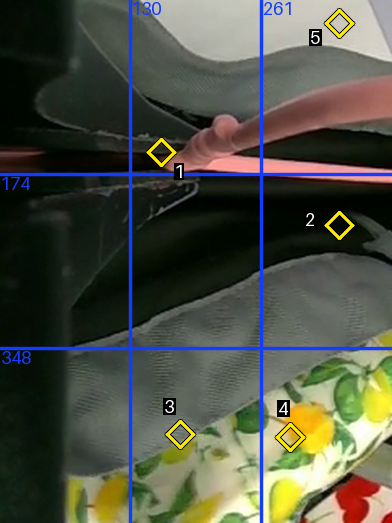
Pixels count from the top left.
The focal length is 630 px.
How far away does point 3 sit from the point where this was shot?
approximately 203 millimeters
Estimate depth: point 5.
approximately 657 millimeters
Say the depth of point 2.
approximately 236 millimeters
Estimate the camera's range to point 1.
approximately 118 millimeters
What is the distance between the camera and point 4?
approximately 286 millimeters
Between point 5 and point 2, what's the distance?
approximately 500 millimeters
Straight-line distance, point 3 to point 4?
approximately 98 millimeters
